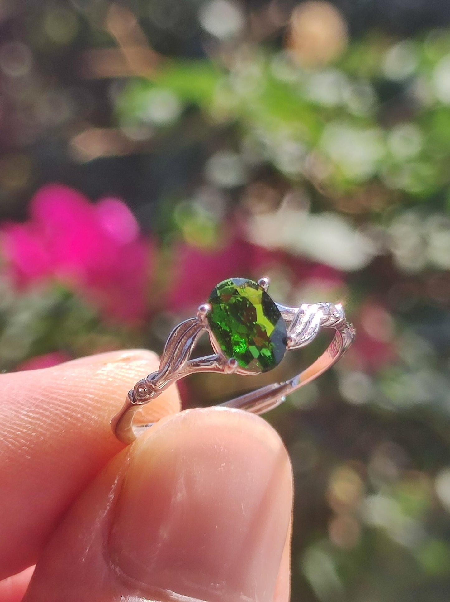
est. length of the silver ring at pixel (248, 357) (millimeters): 20
